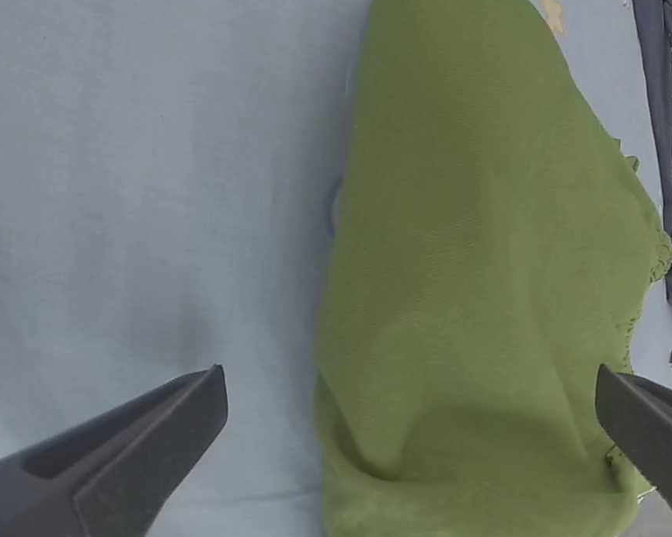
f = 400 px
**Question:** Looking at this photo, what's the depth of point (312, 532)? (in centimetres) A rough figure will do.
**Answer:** About 13cm.

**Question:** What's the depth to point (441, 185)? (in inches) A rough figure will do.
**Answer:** About 4in.

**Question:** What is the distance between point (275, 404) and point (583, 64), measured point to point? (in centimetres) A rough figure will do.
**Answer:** About 29cm.

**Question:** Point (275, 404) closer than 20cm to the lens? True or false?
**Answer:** True.

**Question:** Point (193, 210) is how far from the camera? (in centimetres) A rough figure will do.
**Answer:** About 10cm.

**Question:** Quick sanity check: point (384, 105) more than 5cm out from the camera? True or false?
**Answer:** True.

